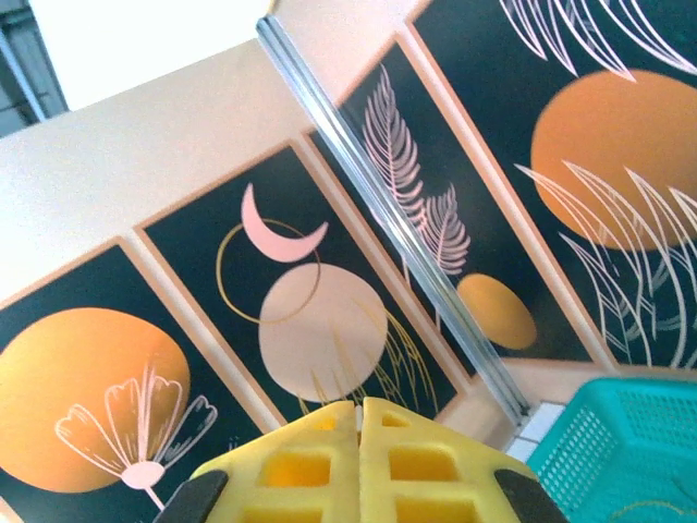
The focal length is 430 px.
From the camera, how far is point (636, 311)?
0.600 meters

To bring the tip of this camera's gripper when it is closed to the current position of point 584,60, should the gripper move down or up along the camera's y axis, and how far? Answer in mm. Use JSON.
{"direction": "up", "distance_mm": 259}

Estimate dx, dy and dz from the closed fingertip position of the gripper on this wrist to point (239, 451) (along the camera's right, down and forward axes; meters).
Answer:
(-0.020, -0.004, -0.024)

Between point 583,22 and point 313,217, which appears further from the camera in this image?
point 313,217

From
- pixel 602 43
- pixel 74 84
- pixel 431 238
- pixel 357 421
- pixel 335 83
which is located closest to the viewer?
pixel 357 421

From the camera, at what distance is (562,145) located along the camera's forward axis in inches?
21.28

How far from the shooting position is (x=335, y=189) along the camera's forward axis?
0.846 metres

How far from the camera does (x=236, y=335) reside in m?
0.730

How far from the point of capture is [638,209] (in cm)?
51.5

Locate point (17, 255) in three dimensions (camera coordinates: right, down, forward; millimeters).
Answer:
(-471, -15, 607)

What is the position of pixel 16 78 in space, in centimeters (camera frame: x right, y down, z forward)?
(-187.6, -105.9, 241.5)

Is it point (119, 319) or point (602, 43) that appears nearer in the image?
point (602, 43)

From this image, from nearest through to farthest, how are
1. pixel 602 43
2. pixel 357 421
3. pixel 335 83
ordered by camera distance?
1. pixel 357 421
2. pixel 602 43
3. pixel 335 83

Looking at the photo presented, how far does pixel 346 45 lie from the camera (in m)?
0.714

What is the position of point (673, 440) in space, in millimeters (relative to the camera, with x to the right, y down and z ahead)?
(470, 252, 616)

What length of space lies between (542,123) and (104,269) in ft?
2.161

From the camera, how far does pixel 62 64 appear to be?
6.863 ft

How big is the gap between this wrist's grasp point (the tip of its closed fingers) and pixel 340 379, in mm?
726

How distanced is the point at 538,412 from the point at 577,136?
0.579m

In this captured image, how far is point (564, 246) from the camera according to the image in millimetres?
626

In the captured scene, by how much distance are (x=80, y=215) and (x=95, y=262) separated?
7.5cm

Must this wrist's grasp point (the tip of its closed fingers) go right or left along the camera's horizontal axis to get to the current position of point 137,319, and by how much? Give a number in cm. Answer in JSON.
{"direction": "left", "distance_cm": 33.0}

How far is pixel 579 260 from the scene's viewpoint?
62.1cm

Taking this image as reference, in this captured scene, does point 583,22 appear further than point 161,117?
No

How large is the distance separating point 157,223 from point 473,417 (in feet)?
2.373

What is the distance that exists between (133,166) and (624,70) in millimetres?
683
